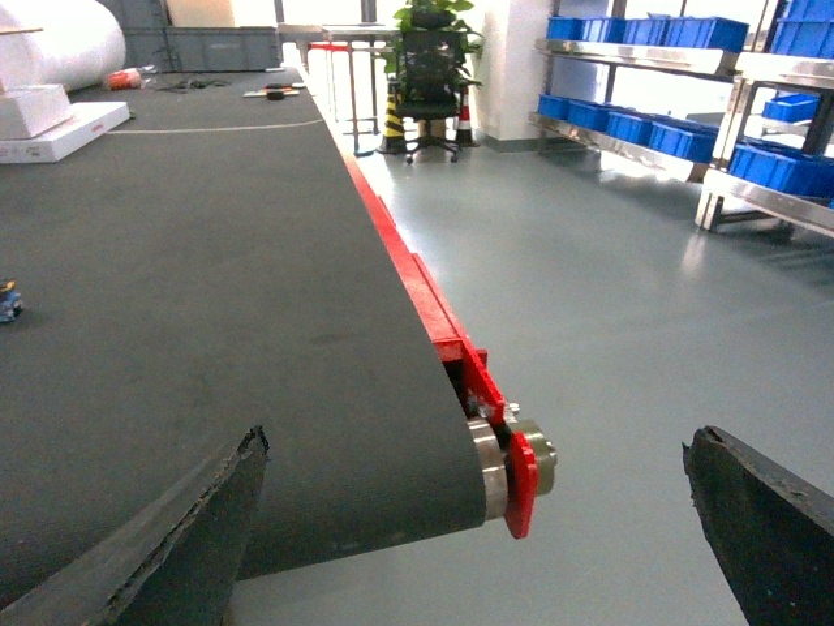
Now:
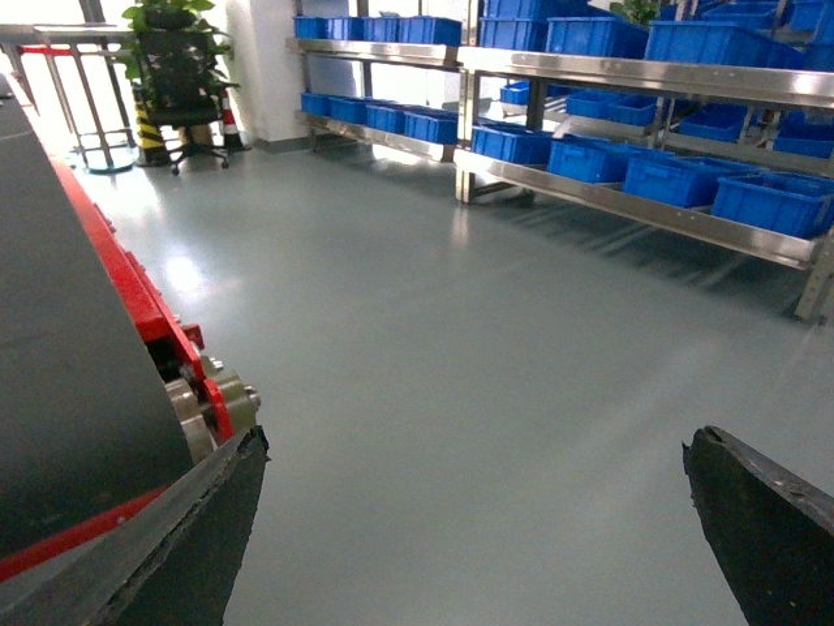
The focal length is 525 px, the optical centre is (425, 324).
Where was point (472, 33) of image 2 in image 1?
[761, 37]
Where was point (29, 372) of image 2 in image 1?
[341, 375]
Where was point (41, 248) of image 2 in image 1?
[338, 238]
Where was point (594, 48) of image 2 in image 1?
out of view
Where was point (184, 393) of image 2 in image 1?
[486, 435]
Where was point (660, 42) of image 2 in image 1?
out of view
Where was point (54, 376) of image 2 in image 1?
[363, 386]
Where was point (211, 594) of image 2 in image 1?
on the gripper
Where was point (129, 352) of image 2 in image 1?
[431, 375]
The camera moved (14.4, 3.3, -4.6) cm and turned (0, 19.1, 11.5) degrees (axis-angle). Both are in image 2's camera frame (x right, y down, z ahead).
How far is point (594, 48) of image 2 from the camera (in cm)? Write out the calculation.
Match in image 1: out of view, so can't triangulate
Estimated depth ≈ 228.8 cm
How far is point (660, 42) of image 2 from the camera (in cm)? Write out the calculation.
Match in image 1: out of view, so can't triangulate
Estimated depth ≈ 212.7 cm
